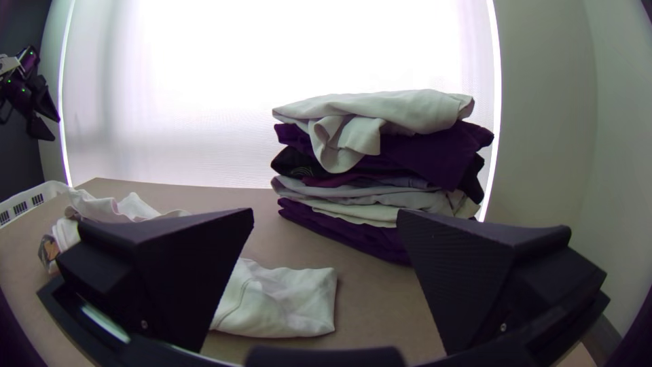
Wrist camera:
Point (352, 217) closer than 16 cm to the lens?
no
Find the depth of point (285, 232). I need it in cm. Reply in plain English.
From where the picture was taken, point (285, 232) is about 37.0 cm away.
How far does the camera sit from point (305, 86), in cm? Reply in plain English.
The camera is separated from point (305, 86) by 60.6 cm.
camera to point (416, 47) distance pls
I need it in cm. Reply in plain English.
Point (416, 47) is at a depth of 58.6 cm.
What is the distance between the camera and point (193, 204), in cm? Reply in plain English.
Measured from the camera, point (193, 204) is 46.4 cm away.
Given point (263, 249) and point (324, 20), return the one farther from the camera. Reply in plain English.
Comparing how far point (263, 249) and point (324, 20) are from the camera, the farther is point (324, 20).
